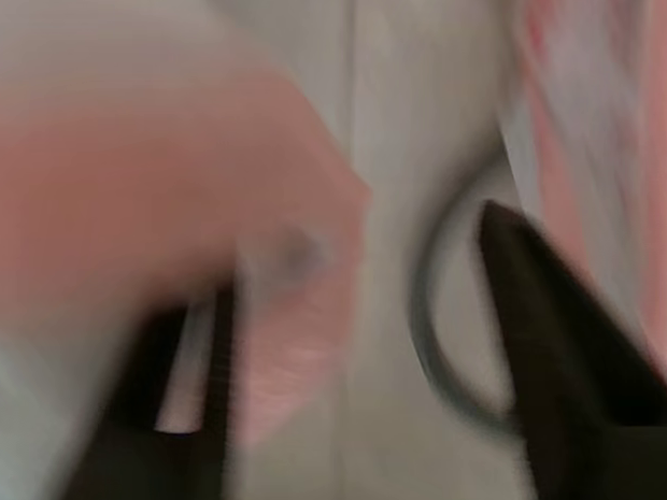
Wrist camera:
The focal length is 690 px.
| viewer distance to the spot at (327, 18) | 34.3 centimetres |
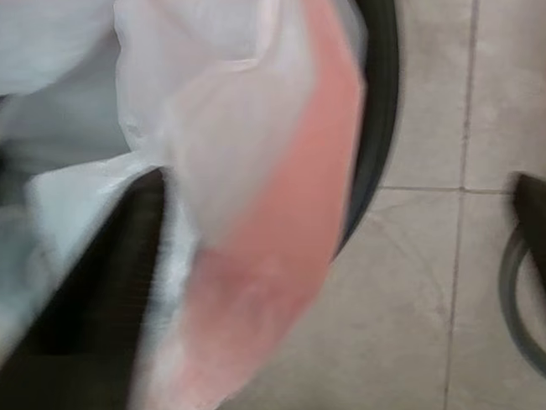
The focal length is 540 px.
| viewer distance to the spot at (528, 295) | 48.9 centimetres |
